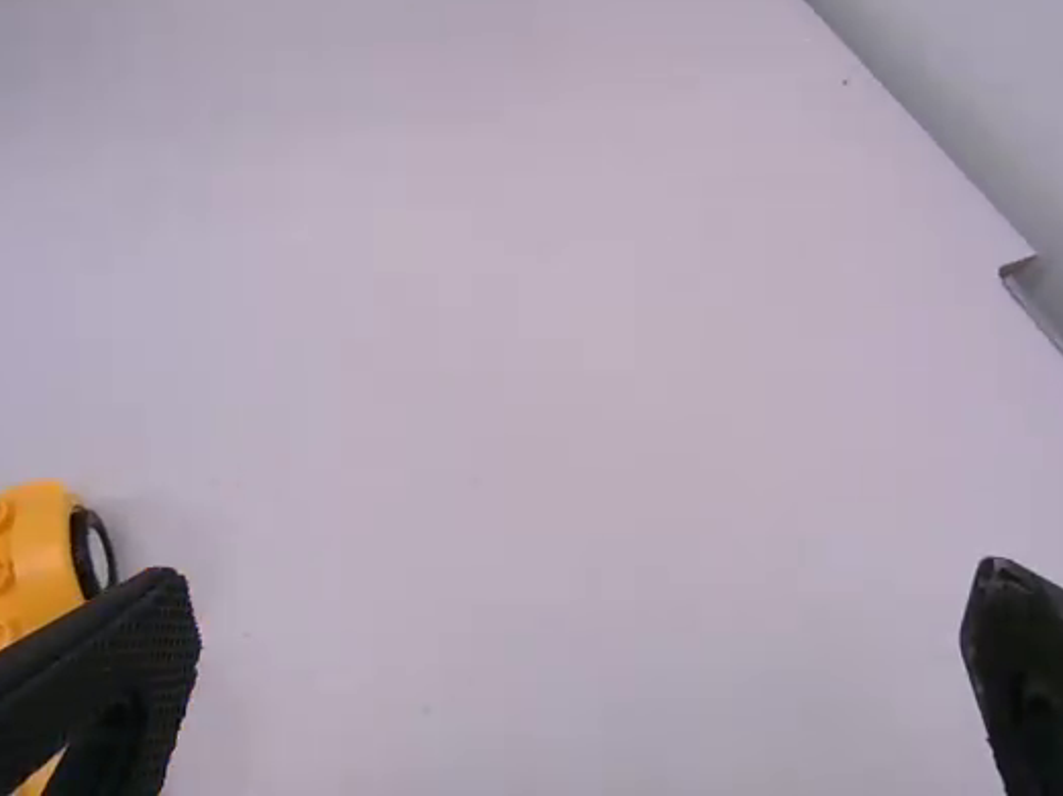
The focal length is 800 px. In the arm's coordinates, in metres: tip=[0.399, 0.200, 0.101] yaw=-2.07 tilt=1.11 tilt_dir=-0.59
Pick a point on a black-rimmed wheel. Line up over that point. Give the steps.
Black-rimmed wheel: pixel (92, 554)
Spot straight below the gripper: (492, 774)
Error right in the image ~ -0.111 m
Error up in the image ~ 0.049 m
Image right, in the arm's axes = (cos(yaw), sin(yaw)) = (cos(-2.07), sin(-2.07)) = (-0.479, -0.878)
Image up, in the arm's axes = (-sin(yaw), cos(yaw)) = (0.878, -0.479)
Move = error right * image right + error up * image up = -0.111 * (-0.479, -0.878) + 0.049 * (0.878, -0.479) = (0.096, 0.074) m
New position = tip + move = (0.399, 0.200) + (0.096, 0.074) = (0.495, 0.274) m
Distance to move = sqrt(0.096**2 + 0.074**2) = 0.121 m
Lined up before moving (within 0.02 m)? 0.121 >= 0.02, so no
